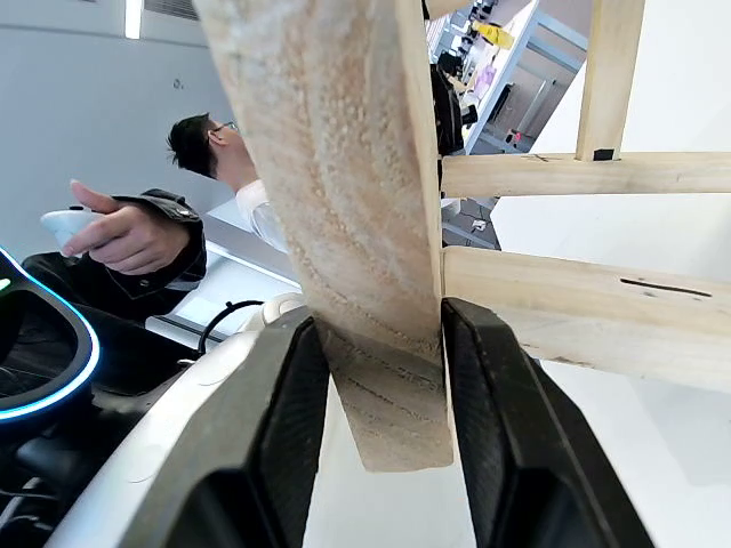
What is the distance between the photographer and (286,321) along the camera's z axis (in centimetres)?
8.1

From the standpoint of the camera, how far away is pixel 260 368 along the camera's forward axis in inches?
2.56

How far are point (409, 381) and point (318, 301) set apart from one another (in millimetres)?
33

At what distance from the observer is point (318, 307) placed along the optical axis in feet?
0.27

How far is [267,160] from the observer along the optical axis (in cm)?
6.9

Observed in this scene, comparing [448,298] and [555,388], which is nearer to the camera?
[555,388]

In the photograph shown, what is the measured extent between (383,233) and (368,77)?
28 millimetres

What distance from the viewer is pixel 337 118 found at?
65mm

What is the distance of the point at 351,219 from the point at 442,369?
4.5cm

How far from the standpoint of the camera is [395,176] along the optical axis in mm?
68

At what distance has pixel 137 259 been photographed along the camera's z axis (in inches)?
15.61

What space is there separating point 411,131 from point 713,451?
0.980 feet

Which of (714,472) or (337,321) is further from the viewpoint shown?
(714,472)

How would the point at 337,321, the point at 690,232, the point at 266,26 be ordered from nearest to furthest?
the point at 266,26 → the point at 337,321 → the point at 690,232

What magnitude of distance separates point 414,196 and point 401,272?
16 mm

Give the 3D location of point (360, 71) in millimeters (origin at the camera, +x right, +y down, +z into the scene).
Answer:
(-3, -38, 61)

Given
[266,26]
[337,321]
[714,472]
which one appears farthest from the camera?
[714,472]

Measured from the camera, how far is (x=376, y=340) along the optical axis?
8.5 centimetres

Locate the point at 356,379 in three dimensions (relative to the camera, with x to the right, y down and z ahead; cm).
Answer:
(-0.6, 2.4, 9.2)

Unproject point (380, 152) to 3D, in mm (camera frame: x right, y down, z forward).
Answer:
(1, -26, 66)

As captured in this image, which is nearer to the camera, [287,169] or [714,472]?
[287,169]

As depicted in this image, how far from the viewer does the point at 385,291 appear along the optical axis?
0.08m
